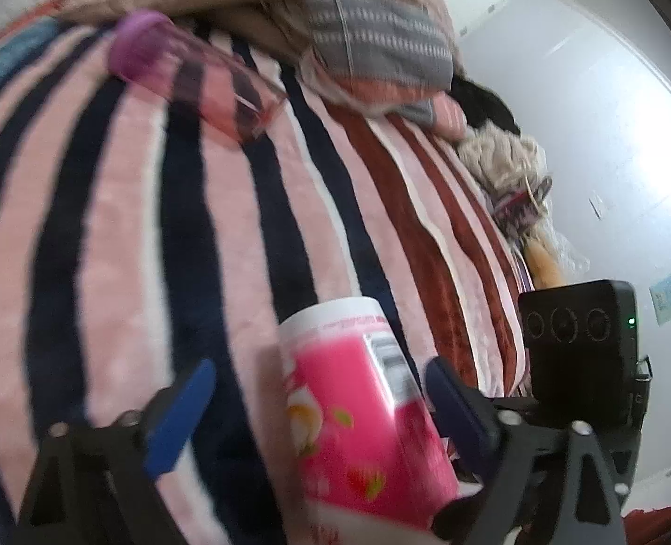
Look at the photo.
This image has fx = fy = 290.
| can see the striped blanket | yes |
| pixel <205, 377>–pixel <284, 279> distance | 0.088 meters |
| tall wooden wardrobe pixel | tall wooden wardrobe not found |
